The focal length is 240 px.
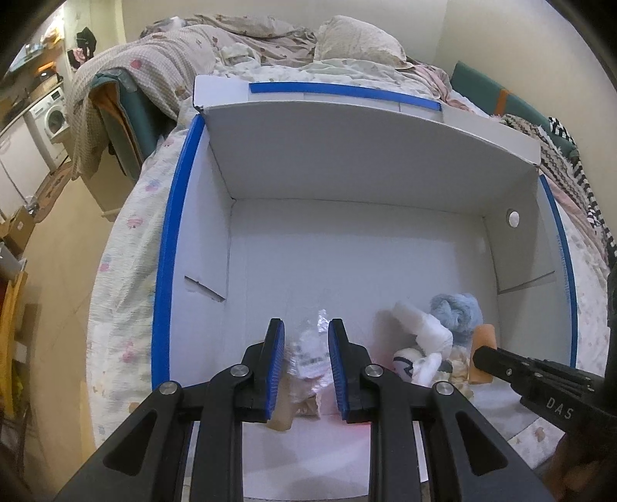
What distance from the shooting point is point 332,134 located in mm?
158

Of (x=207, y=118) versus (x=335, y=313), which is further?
(x=335, y=313)

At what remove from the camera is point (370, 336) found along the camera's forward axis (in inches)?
8.22

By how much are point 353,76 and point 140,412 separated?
2.993 ft

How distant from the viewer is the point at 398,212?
0.819ft

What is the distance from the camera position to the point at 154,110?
1.104ft

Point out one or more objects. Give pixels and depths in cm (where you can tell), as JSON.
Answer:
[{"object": "white plush", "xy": [424, 331], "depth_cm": 16.6}, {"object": "white box", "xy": [347, 247], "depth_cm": 23.3}, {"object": "blue plush", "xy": [457, 311], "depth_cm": 16.9}, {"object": "sponge wedge", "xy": [484, 335], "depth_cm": 14.5}, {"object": "patterned bedspread", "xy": [123, 270], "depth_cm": 22.5}, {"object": "clear plastic packet", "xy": [309, 357]}]

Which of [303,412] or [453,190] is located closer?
[303,412]

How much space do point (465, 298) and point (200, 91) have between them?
0.26m

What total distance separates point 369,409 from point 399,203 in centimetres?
23.1

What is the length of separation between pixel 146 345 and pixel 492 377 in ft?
1.04

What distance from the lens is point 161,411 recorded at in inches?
2.00

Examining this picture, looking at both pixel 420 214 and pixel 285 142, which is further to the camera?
pixel 420 214

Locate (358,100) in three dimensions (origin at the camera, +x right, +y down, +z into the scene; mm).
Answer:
(85, -263, 313)

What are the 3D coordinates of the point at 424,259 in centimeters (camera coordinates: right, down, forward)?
(12.8, -0.4, 23.5)

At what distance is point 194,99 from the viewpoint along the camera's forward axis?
0.12 metres

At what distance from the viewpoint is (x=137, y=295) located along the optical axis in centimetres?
21.7

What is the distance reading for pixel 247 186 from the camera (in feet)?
0.72
